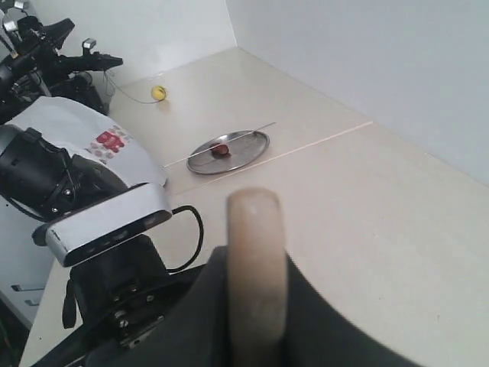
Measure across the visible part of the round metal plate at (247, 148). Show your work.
Actual size ≈ 20.0 cm
Edges: (187, 166), (269, 138)
Apparent size = √((269 − 187)² + (166 − 138)²) = 87 px
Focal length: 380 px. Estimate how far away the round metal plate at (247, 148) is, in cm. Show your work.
Depth = focal length × actual size ÷ apparent size = 380 × 20.0 ÷ 87 = 87.4 cm
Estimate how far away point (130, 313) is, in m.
0.25
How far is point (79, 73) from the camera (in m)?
1.51
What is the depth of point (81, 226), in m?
0.24
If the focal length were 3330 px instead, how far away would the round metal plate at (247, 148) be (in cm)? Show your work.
Depth = focal length × actual size ÷ apparent size = 3330 × 20.0 ÷ 87 = 765.5 cm
